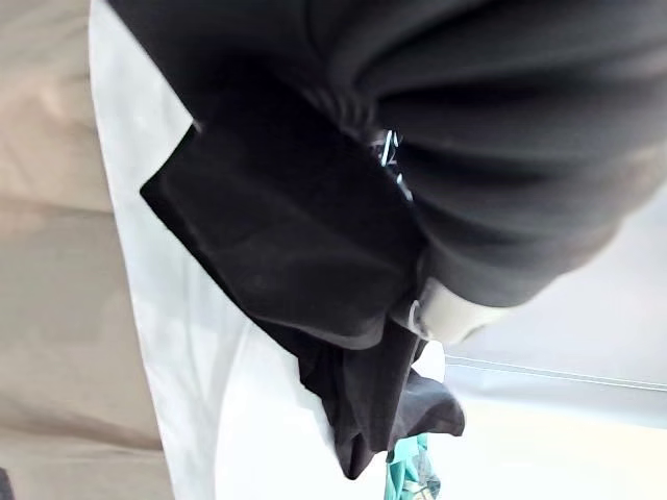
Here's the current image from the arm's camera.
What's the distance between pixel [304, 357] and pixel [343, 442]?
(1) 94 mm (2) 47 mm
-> (1)
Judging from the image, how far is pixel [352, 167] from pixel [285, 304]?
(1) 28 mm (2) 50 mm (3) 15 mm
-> (2)
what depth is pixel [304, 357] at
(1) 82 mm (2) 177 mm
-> (2)
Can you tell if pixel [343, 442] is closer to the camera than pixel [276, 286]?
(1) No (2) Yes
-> (1)
